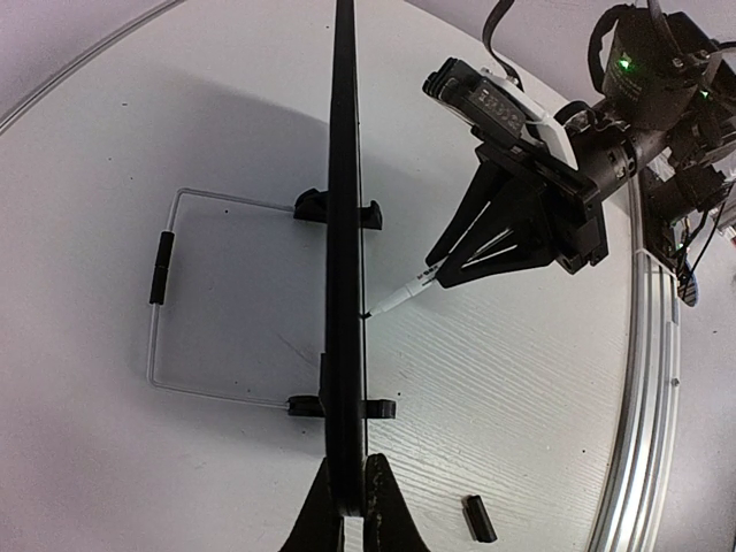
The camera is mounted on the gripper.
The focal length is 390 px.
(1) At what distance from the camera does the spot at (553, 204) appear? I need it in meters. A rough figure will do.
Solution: 0.21 meters
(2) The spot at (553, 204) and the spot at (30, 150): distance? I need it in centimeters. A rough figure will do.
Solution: 44 centimeters
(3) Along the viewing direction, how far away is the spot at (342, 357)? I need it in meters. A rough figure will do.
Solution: 0.07 meters
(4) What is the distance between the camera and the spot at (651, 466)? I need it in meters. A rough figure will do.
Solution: 0.30 meters
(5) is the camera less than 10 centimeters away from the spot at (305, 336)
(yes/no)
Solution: no
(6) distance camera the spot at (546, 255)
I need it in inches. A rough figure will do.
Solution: 9 inches
